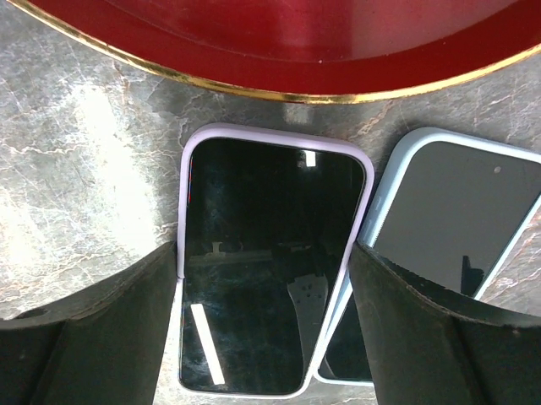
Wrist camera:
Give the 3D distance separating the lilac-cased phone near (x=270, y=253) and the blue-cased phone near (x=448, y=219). ~8.2 centimetres
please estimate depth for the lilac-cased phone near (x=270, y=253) ~14.4 centimetres
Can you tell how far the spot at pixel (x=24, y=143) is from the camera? ~12.4 centimetres
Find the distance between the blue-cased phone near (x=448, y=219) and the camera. ~14.9 centimetres
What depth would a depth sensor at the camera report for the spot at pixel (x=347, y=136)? ~13.8 centimetres
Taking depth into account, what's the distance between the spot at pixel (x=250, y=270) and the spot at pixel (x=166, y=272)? ~3.8 centimetres
